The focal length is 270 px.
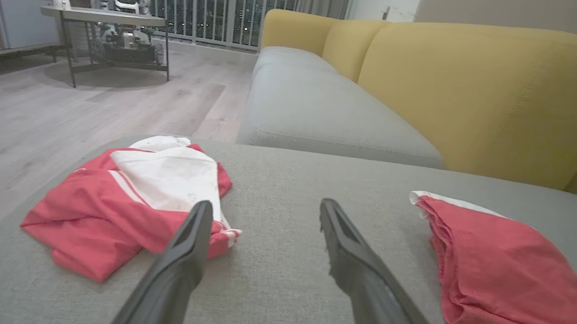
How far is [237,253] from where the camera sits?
25.6cm

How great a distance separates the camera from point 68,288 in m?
0.20

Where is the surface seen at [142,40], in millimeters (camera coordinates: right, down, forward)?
(-1468, -1226, 2701)

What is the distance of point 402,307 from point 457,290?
0.23 metres

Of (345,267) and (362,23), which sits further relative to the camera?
(362,23)

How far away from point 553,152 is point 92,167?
971 millimetres

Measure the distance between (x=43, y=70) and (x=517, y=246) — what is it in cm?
281.6

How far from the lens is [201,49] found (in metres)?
3.69

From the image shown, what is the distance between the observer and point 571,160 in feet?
2.35

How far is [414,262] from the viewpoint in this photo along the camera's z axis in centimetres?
28.9

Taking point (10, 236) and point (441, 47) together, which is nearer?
point (10, 236)

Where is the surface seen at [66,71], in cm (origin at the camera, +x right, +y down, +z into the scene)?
(-173.9, -72.1, 201.4)

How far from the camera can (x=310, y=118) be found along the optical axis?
30.12 inches

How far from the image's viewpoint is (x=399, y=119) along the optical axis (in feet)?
3.21

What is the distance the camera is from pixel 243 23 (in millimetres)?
3726

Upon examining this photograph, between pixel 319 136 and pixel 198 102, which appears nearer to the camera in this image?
pixel 319 136

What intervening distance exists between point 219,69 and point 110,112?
1763mm

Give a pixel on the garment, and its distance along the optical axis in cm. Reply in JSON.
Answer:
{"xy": [498, 273], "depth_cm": 23.8}
